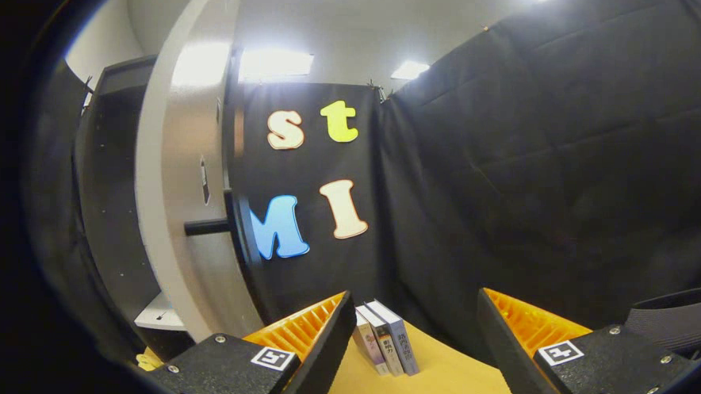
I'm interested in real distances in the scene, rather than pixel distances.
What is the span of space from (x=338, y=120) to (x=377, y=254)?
26.60 inches

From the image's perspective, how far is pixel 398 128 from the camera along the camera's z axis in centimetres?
102.0

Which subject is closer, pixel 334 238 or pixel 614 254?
pixel 614 254

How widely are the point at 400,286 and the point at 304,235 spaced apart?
0.48m

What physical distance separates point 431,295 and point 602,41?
1101 mm

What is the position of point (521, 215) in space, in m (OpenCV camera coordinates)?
(0.438, 0.061, 0.569)

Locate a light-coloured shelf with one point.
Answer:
(159,317)

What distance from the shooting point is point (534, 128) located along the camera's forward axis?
0.50m

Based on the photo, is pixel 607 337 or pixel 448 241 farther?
pixel 448 241

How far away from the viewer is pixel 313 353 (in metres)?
0.09

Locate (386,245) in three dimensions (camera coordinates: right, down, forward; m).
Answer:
(0.145, 0.233, 1.069)

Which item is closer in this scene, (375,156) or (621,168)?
(621,168)

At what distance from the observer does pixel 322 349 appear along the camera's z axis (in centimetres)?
9.4

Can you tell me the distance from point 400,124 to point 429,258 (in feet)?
2.04

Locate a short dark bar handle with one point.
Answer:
[209, 228]

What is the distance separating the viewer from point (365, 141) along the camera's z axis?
112.6cm

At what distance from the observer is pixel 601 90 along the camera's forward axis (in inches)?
12.31

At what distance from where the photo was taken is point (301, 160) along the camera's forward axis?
1051mm

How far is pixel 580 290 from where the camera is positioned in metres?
0.41
